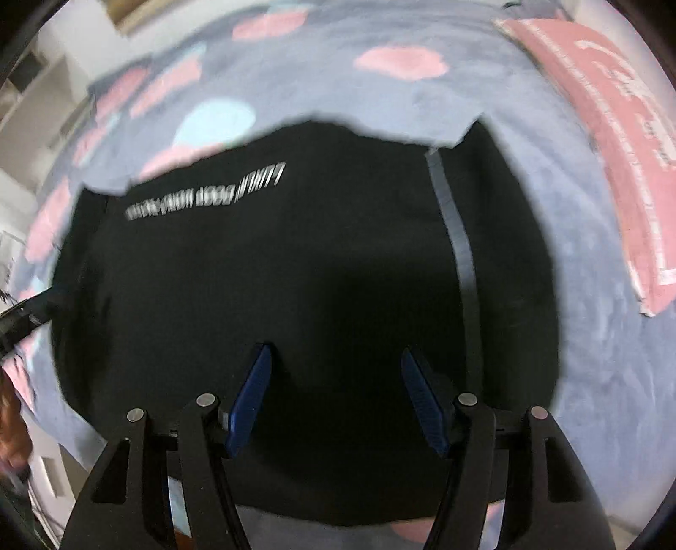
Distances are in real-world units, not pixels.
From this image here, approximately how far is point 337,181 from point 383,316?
0.086 metres

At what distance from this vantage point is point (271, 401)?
12.1cm

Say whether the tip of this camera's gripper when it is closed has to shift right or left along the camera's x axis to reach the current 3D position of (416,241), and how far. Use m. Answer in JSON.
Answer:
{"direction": "right", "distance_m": 0.044}

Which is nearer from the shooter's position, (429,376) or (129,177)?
(429,376)

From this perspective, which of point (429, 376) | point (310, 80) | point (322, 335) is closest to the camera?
point (429, 376)

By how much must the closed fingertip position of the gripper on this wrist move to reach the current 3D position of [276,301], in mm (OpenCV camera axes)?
(-33, -26, 5)

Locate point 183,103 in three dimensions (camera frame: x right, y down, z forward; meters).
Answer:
(-0.302, -0.350, 0.352)

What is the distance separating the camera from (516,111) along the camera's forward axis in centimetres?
24.8

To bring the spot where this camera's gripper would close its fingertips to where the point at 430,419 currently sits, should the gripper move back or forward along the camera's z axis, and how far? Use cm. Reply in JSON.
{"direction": "back", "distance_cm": 5.5}

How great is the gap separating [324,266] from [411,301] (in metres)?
0.050

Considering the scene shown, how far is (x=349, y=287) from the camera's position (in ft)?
0.441

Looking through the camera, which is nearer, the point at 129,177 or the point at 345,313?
the point at 345,313

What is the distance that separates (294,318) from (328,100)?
1.037ft

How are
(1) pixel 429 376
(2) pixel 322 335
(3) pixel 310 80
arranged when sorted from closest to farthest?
1. (1) pixel 429 376
2. (2) pixel 322 335
3. (3) pixel 310 80

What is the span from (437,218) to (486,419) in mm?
121

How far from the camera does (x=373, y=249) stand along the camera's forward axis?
0.458 ft

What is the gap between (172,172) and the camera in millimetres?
178

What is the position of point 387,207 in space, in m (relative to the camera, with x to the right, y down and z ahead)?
(0.030, -0.044, 0.149)

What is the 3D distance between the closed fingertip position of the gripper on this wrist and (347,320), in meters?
0.017

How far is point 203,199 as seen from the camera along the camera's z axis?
6.32 inches

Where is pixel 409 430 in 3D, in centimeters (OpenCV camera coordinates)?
(3.7, 7.5, 11.2)

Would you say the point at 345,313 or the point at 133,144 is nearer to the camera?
the point at 345,313

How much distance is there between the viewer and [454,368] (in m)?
0.121

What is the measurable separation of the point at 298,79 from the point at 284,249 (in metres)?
0.355

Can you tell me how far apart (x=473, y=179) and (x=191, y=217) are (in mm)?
200

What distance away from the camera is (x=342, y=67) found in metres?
0.314

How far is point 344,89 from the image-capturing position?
0.978 feet
